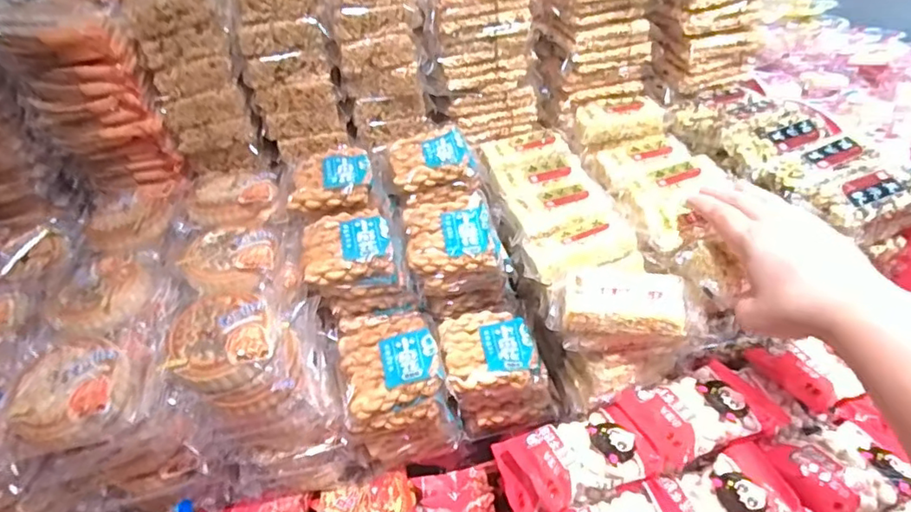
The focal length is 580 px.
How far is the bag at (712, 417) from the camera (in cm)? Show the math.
Endpoints: (615, 402), (789, 422)
Actual span ~ 14.5 cm
Span in the image = sqrt((789 - 615)**2 + (422 - 402)**2) = 175 px
Depth = focal length * actual span / span in the image = 580 * 14.5 / 175 = 48.1 cm
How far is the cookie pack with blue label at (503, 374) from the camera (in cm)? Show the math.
Endpoints: (480, 311), (509, 431)
Actual span ~ 11.4 cm
Span in the image = sqrt((509 - 480)**2 + (431 - 311)**2) = 123 px
Depth = focal length * actual span / span in the image = 580 * 11.4 / 123 = 53.8 cm
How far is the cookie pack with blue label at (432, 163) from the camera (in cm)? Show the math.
Endpoints: (388, 165), (473, 153)
Actual span ~ 8.5 cm
Span in the image = sqrt((473 - 388)**2 + (165 - 153)**2) = 86 px
Depth = focal length * actual span / span in the image = 580 * 8.5 / 86 = 57.3 cm
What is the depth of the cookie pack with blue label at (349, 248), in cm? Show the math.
Endpoints: (301, 247), (394, 247)
Actual span ~ 8.2 cm
Span in the image = 394 - 301 = 93 px
Depth = focal length * actual span / span in the image = 580 * 8.2 / 93 = 51.1 cm
